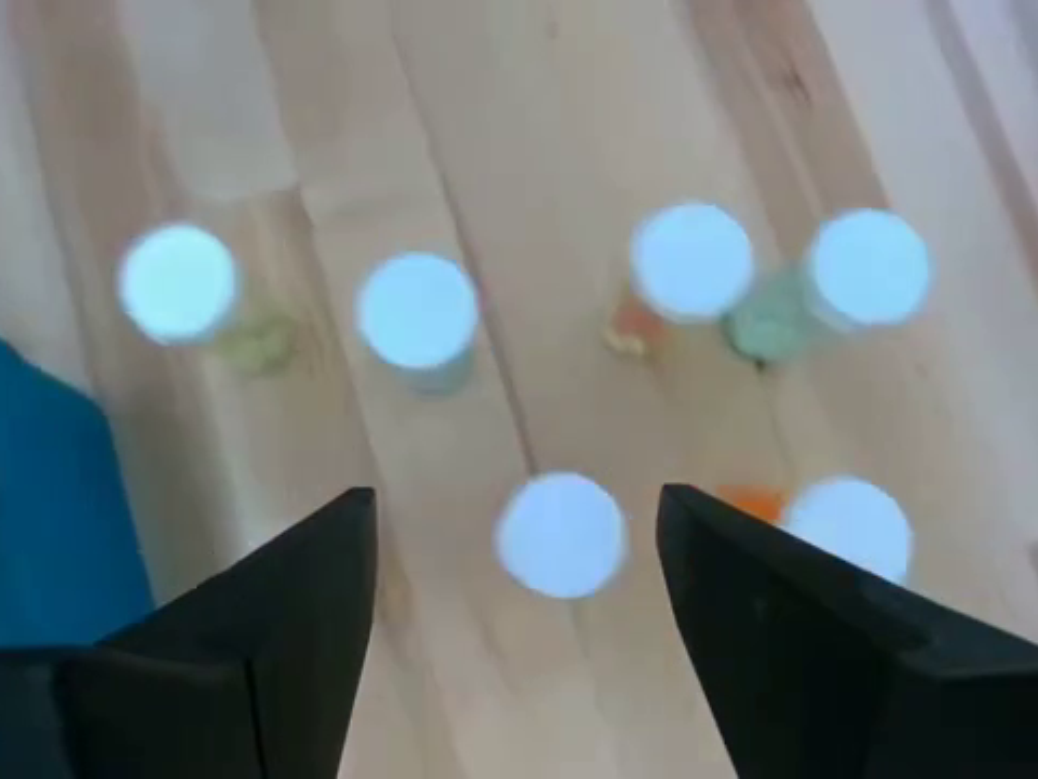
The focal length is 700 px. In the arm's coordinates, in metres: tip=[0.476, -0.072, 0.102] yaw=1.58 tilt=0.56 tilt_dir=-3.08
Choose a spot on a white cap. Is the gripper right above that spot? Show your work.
White cap: at (559, 531)
Going straight down, the gripper lands at: (515, 526)
Offset right in the image ≈ 0.010 m
Offset up in the image ≈ -0.001 m
Image right, in the arm's axes = (cos(yaw), sin(yaw)) = (cos(1.58), sin(1.58)) = (-0.009, 1.000)
Image up, in the arm's axes = (-sin(yaw), cos(yaw)) = (-1.000, -0.009)
Move = offset right × image right + offset up × image up = 0.010 × (-0.009, 1.000) + (-0.001) × (-1.000, -0.009) = (0.001, 0.010) m
Goal = tip + move = (0.476, -0.072) + (0.001, 0.010) = (0.477, -0.062) m
Distance to move = √(0.001² + 0.010²) = 0.010 m
Lined up (within 0.02 m)? 0.010 < 0.02, so yes
